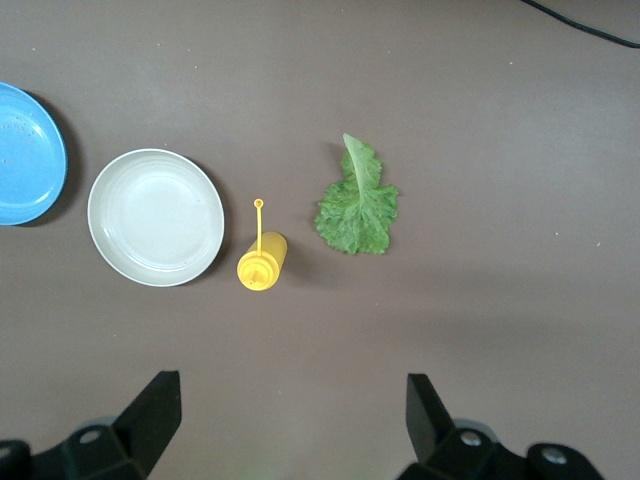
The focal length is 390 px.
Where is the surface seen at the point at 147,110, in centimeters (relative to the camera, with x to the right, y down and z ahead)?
(-24.9, -18.7, 54.7)

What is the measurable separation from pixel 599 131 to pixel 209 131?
1.803ft

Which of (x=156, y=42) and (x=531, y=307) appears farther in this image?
(x=531, y=307)

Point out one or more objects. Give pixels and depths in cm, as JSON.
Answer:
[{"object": "lettuce", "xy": [357, 205], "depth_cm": 54.3}]

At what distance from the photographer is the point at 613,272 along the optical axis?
0.573 meters

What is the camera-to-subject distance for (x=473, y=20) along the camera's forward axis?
51.5cm

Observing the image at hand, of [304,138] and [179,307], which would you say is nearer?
[304,138]

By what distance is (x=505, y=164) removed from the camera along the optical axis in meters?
0.549

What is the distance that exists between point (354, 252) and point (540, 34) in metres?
0.388

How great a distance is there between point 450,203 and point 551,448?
49.3cm

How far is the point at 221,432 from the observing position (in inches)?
25.20

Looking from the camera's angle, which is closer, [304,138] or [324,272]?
[304,138]

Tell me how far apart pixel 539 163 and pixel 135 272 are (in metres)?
0.609

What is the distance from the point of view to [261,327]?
23.76 inches

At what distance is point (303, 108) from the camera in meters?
0.542

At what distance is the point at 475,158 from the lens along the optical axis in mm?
548

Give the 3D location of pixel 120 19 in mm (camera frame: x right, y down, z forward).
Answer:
(-277, -305, 526)

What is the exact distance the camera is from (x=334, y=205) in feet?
1.802
